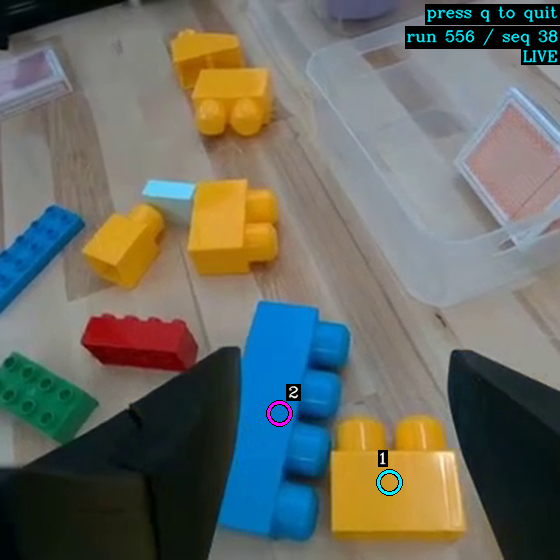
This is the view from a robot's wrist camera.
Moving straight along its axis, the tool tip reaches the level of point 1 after 10.3 centimeters.
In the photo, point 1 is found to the right of the gripper.
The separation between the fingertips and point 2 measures 17.7 centimeters.
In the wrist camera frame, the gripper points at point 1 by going down.
